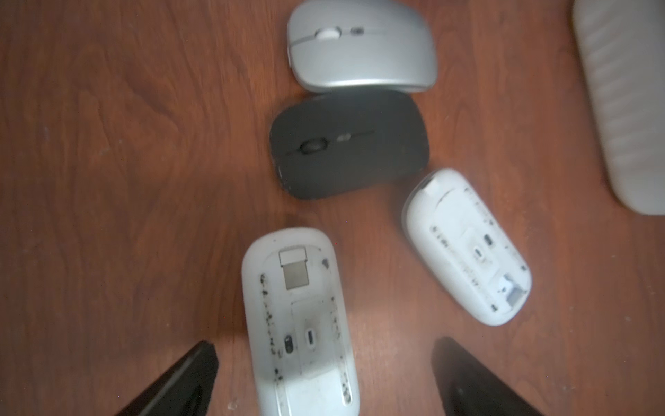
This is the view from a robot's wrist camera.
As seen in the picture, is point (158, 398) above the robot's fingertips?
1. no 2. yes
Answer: 1
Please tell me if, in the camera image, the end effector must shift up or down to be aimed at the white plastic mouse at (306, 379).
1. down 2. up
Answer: 1
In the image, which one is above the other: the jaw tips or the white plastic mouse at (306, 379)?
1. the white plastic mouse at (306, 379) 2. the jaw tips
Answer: 2
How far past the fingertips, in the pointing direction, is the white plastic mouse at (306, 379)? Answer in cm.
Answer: 0.6 cm
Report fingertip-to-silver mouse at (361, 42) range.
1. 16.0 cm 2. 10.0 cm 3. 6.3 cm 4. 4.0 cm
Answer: 1
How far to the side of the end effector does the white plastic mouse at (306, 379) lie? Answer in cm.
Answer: 1.1 cm left
